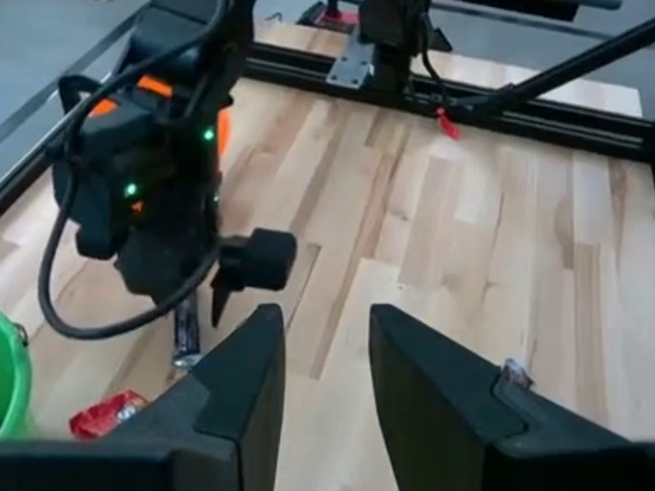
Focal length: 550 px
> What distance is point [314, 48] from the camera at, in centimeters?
87.3 cm
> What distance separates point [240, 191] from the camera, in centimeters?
65.3 cm
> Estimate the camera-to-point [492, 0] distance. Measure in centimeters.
98.1 cm
